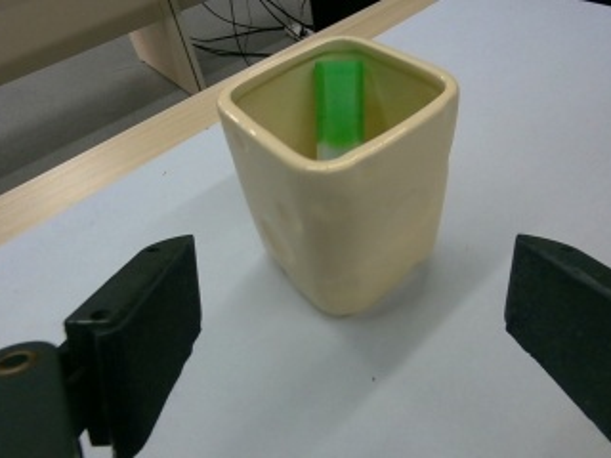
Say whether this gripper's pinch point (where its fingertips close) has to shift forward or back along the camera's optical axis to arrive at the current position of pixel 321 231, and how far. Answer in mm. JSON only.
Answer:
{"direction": "forward", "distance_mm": 66}

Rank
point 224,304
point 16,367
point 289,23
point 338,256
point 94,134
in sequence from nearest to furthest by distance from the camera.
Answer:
point 16,367 → point 338,256 → point 224,304 → point 94,134 → point 289,23

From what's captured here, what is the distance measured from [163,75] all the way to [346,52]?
2090 millimetres

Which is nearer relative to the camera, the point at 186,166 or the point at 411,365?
the point at 411,365

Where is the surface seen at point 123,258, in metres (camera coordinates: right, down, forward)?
(-0.124, 0.020, 0.285)

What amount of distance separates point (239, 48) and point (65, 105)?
0.87 metres

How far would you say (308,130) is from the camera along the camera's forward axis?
0.23m

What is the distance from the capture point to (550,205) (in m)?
0.27

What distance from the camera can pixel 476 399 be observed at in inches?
7.73

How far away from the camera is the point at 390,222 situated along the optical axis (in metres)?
0.19

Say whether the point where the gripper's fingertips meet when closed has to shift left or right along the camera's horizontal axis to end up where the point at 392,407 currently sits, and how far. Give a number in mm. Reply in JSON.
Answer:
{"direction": "right", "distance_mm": 29}

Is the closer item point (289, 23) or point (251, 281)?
point (251, 281)

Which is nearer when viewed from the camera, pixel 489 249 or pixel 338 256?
pixel 338 256

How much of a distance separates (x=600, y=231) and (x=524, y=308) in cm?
20.9

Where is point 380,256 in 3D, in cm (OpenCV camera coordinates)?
(3.8, 1.4, 20.8)

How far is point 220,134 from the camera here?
368mm

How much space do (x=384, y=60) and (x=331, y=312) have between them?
0.444 feet

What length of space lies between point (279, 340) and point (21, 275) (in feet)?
0.62

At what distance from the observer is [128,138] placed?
1.419ft

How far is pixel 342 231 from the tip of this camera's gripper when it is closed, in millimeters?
66

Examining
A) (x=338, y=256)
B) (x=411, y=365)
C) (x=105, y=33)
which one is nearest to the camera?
(x=338, y=256)

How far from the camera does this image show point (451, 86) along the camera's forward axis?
0.17m

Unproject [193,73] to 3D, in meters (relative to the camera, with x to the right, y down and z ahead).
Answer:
(-0.479, -0.670, 1.797)

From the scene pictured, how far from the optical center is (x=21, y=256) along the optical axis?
300 mm

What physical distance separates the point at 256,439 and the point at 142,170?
239mm

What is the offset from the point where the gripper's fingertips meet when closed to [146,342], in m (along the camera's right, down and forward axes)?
(-0.041, 0.012, -0.039)

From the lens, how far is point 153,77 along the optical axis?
6.794 feet
